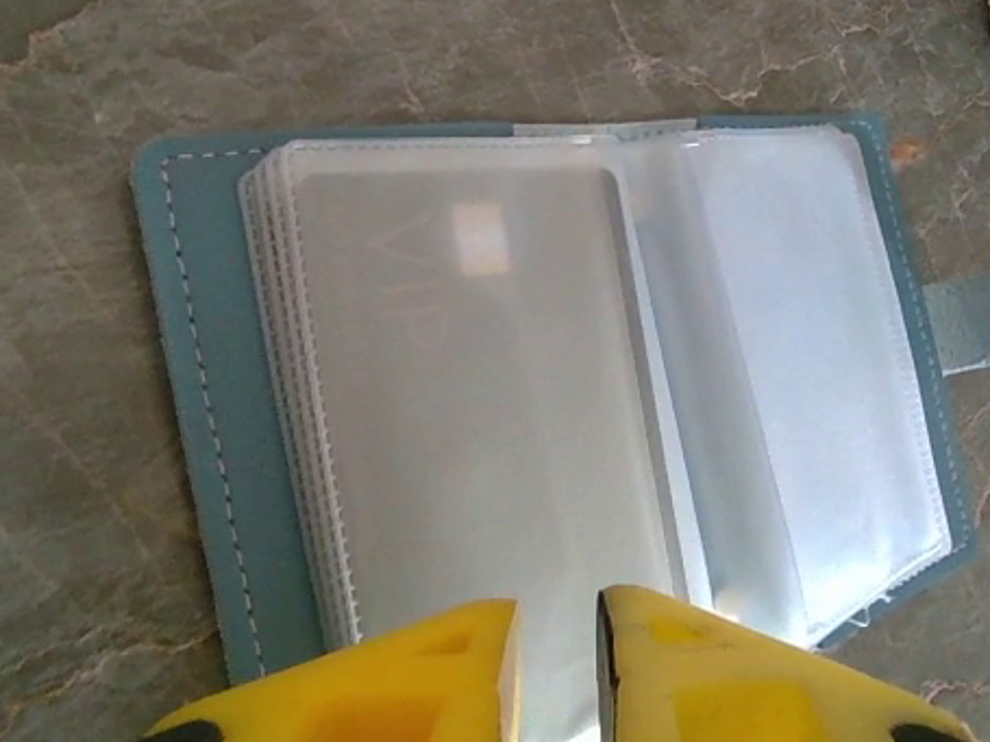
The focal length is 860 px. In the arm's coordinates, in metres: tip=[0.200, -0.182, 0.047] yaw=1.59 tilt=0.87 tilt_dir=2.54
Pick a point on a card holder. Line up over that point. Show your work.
Card holder: at (212, 360)
Where the gripper would land: (412, 603)
Offset right in the image ≈ -0.032 m
Offset up in the image ≈ 0.033 m
Image right, in the arm's axes = (cos(yaw), sin(yaw)) = (cos(1.59), sin(1.59)) = (-0.019, 1.000)
Image up, in the arm's axes = (-sin(yaw), cos(yaw)) = (-1.000, -0.019)
Move = offset right × image right + offset up × image up = -0.032 × (-0.019, 1.000) + 0.033 × (-1.000, -0.019) = (-0.032, -0.033) m
Target = tip + move = (0.200, -0.182) + (-0.032, -0.033) = (0.168, -0.215) m
Distance to move = √((-0.032)² + (-0.033)²) = 0.046 m
Lined up to begin with (within 0.02 m)? 0.046 ≥ 0.02, so no
